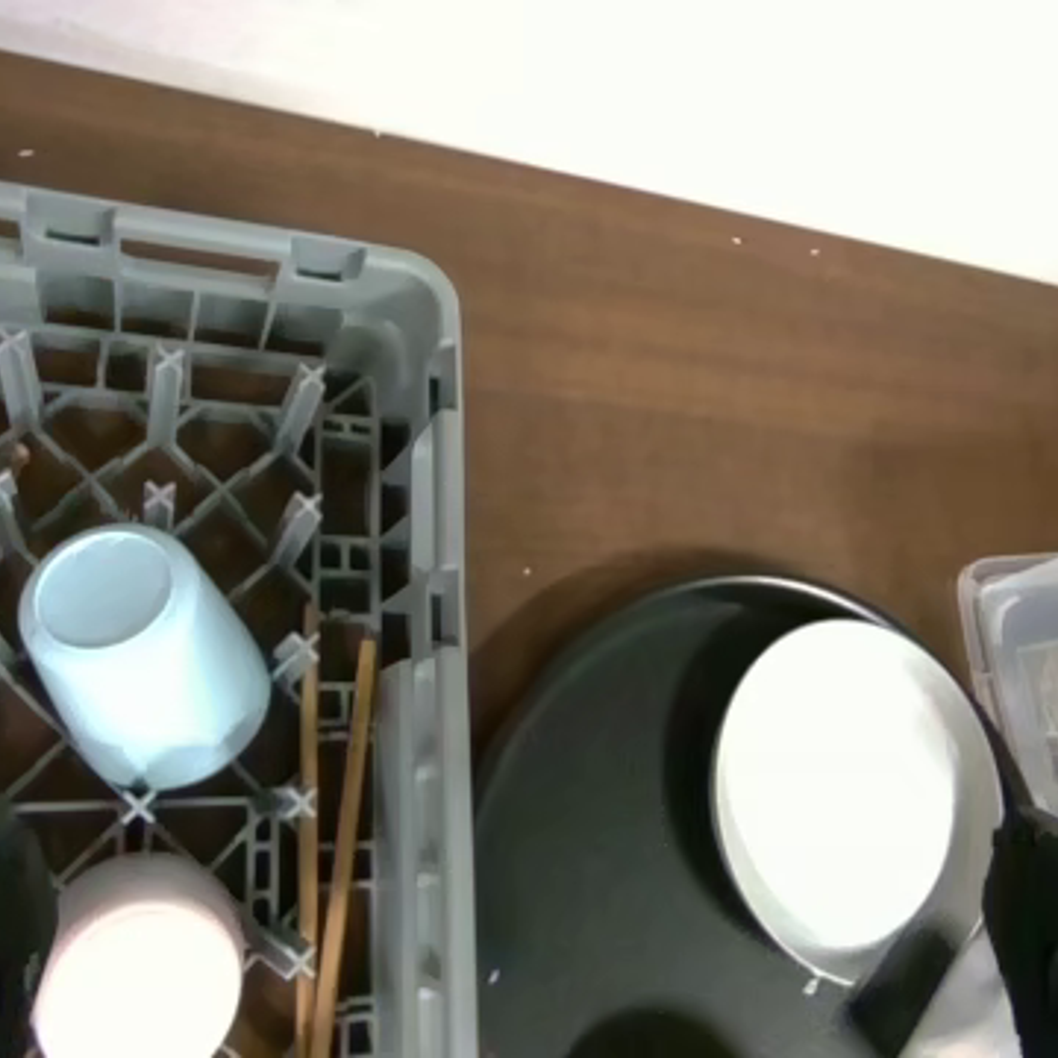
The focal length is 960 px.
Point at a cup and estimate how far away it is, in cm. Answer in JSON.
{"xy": [142, 645], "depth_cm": 30.0}
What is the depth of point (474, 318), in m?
0.527
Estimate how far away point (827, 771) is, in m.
0.516
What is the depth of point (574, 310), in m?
0.554
